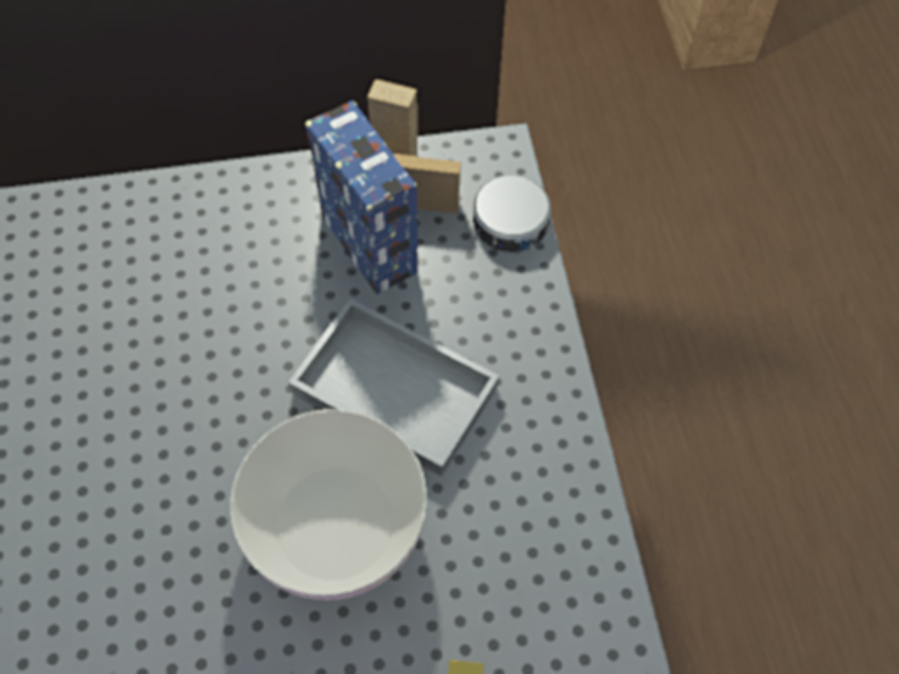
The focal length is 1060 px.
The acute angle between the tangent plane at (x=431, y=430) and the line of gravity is 90°.
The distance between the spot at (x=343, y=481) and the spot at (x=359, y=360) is 0.134 m.
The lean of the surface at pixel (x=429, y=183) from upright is 0°.
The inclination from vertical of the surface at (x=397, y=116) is 0°.
